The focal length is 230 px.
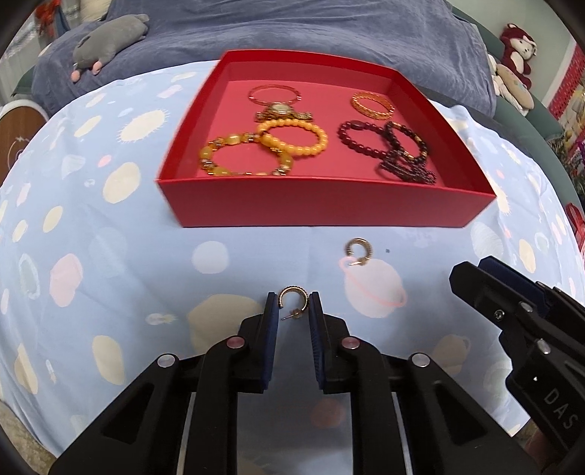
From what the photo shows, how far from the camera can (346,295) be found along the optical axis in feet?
0.45

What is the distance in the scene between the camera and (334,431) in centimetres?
9.5

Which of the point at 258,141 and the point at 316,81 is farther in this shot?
the point at 316,81

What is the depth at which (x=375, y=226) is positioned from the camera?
0.533 ft

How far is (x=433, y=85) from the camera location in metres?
0.67

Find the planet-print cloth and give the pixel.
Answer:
(86, 228)

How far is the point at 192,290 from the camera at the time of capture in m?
0.13

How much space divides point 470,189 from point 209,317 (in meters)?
0.23

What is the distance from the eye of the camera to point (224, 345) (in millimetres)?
75

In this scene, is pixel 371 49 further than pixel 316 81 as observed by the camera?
Yes

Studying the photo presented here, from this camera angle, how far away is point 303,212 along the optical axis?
142 mm

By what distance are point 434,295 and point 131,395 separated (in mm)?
179

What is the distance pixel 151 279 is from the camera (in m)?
0.13

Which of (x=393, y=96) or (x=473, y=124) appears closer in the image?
(x=393, y=96)

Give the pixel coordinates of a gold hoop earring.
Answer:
(292, 303)

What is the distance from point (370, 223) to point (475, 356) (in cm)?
13.8

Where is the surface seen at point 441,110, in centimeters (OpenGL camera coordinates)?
(26.7, 22.8, -30.3)

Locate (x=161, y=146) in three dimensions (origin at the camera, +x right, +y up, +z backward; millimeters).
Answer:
(-128, 90, -187)
